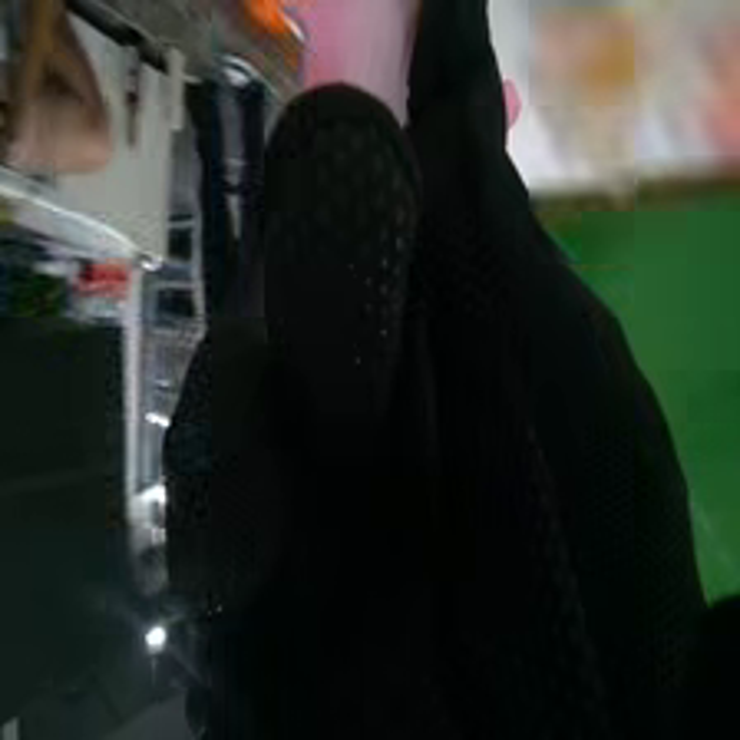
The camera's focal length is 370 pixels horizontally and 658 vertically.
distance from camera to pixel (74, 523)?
Roughly 25.9 in.
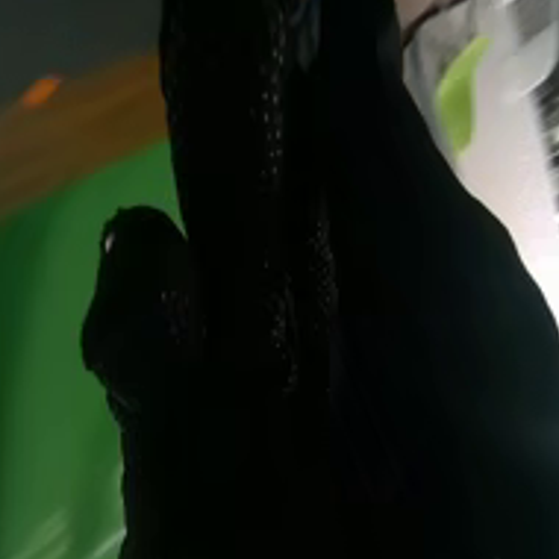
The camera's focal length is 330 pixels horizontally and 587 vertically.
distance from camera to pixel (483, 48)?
Roughly 98.2 in.
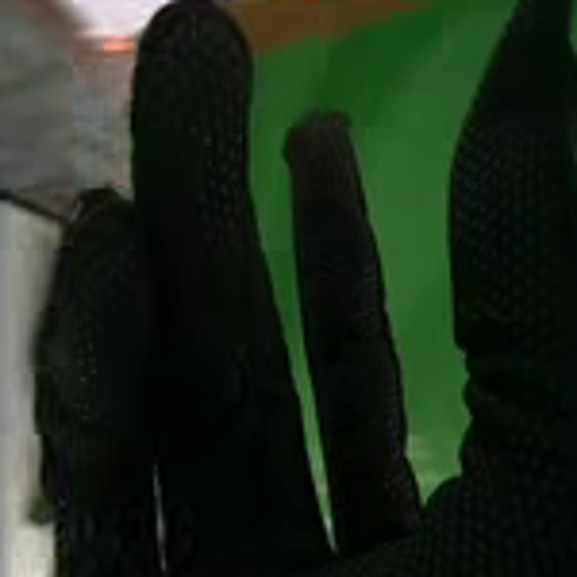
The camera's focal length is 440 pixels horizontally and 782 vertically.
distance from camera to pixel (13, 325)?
Roughly 98.4 in.
